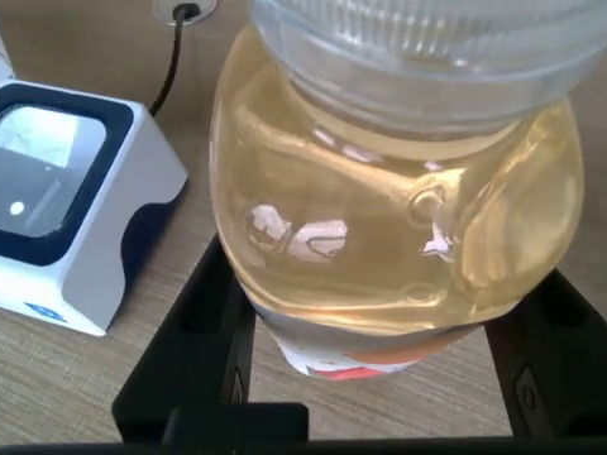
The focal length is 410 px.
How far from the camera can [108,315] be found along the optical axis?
21.3 centimetres

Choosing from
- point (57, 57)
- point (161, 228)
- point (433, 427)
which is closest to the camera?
point (433, 427)

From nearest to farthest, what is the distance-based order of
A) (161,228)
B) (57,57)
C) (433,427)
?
(433,427)
(161,228)
(57,57)

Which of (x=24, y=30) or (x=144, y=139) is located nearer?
(x=144, y=139)

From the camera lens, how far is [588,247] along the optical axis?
0.715 ft

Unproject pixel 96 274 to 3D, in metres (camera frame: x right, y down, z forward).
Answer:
(-0.099, 0.023, 0.201)

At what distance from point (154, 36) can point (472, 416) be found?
341 millimetres

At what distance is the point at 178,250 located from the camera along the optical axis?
23.7 cm

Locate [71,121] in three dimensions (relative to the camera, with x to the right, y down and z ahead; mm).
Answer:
(-117, -53, 211)

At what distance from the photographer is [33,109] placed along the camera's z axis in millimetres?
215

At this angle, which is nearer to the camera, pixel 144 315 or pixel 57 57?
pixel 144 315

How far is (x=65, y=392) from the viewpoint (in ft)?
0.67

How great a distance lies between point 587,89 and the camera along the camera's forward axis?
273 mm

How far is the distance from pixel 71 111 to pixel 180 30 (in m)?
0.14

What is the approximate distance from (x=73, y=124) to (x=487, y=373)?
9.36 inches

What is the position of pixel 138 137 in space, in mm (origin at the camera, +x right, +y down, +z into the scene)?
(-82, -45, 209)

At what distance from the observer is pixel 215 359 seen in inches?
2.98

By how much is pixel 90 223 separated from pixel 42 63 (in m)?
0.21

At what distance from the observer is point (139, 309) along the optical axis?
223mm

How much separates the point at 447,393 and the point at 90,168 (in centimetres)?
20.0

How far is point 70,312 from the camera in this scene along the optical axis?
0.20 m

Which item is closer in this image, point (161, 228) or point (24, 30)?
point (161, 228)
